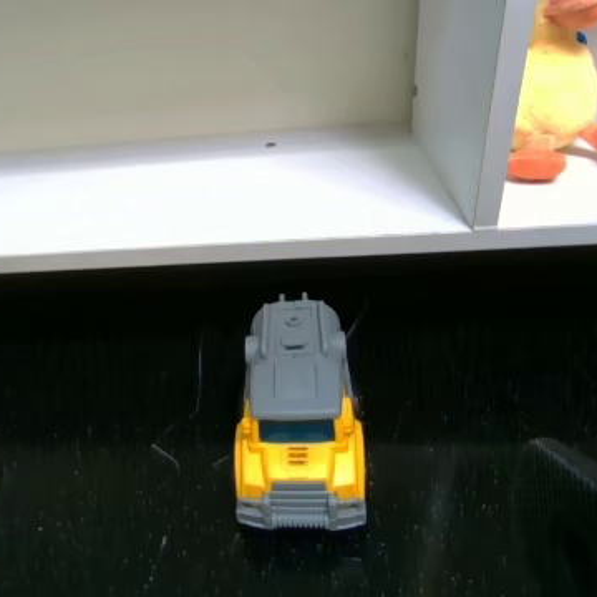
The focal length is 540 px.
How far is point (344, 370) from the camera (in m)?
0.253
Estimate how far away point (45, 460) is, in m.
0.301
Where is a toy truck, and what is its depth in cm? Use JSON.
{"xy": [299, 431], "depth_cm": 22.8}
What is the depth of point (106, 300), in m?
0.435
